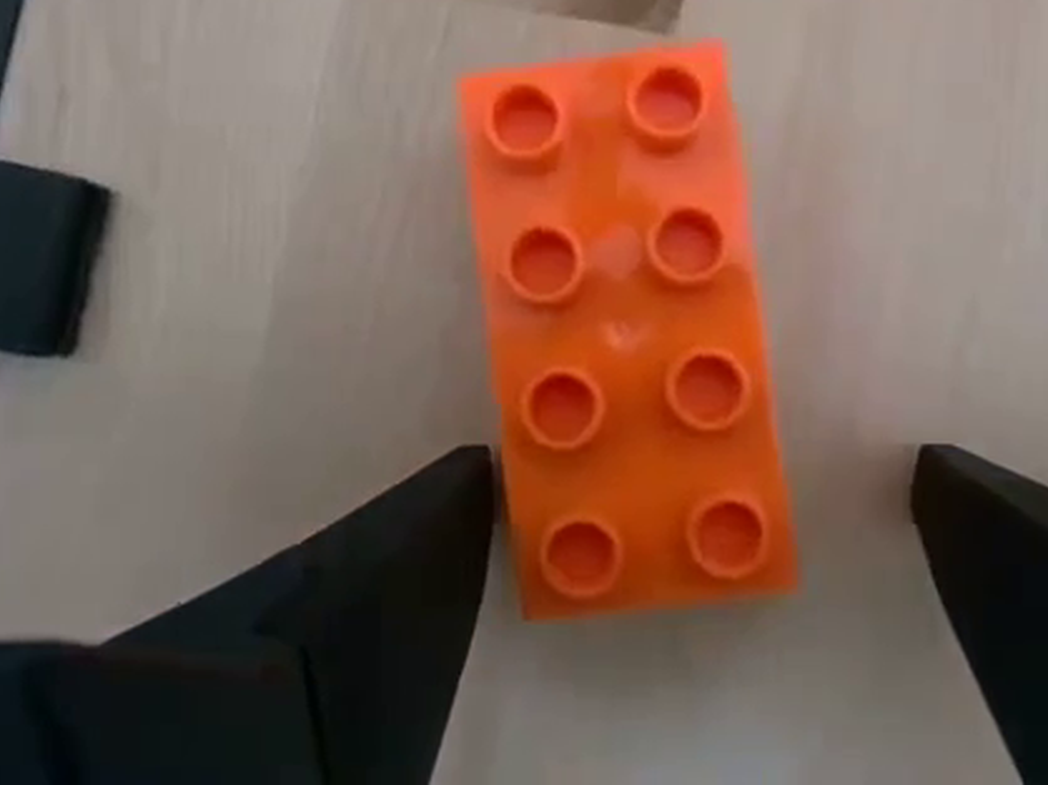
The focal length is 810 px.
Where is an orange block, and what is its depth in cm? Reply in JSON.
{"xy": [648, 495], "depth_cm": 9.5}
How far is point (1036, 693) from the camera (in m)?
0.080
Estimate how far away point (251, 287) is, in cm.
12.1
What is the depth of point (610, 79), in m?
0.097
